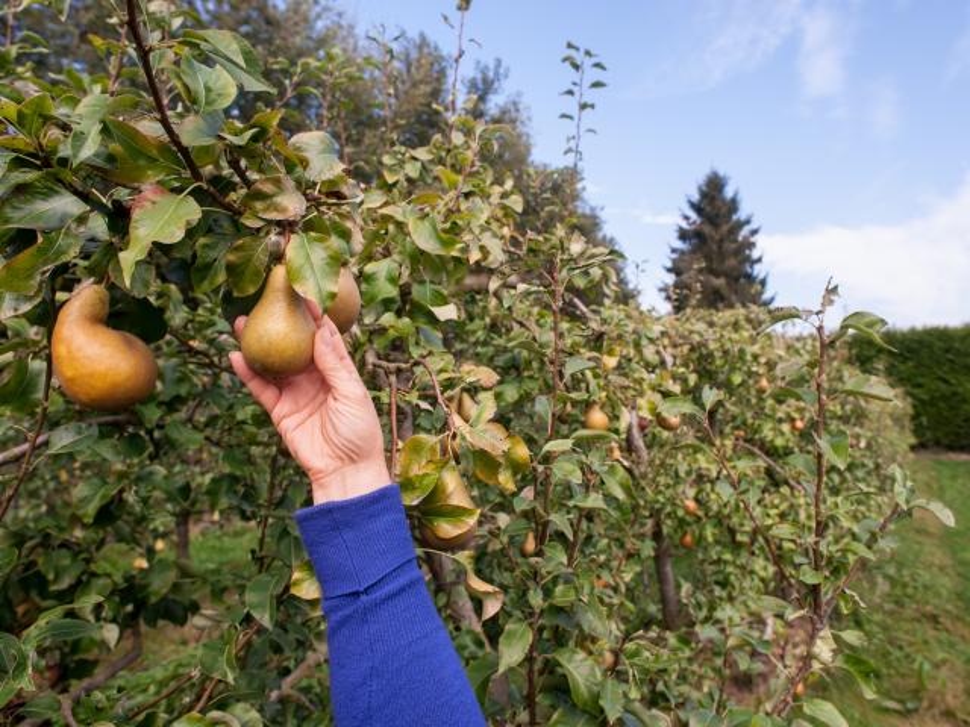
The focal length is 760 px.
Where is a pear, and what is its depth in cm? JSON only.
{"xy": [99, 355], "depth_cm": 62.6}
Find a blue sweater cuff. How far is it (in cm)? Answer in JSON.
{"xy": [356, 539], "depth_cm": 59.5}
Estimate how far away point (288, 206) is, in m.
0.55
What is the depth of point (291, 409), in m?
0.67
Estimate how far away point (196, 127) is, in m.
0.54
